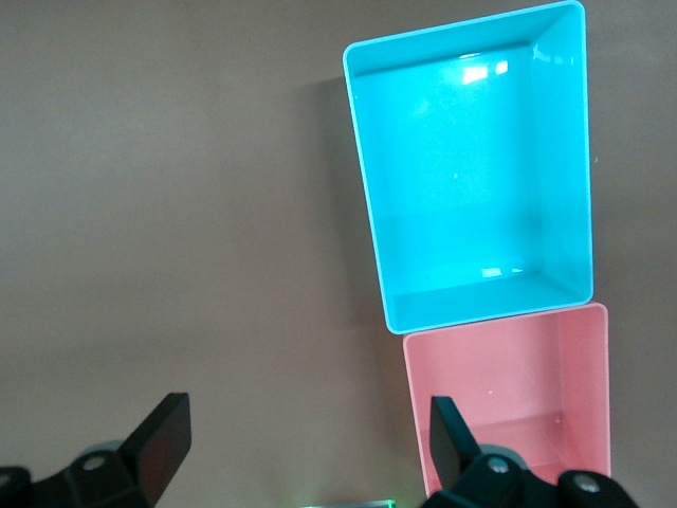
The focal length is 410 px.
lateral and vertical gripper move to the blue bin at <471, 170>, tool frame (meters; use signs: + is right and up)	0.18, 0.13
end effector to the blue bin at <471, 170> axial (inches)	15
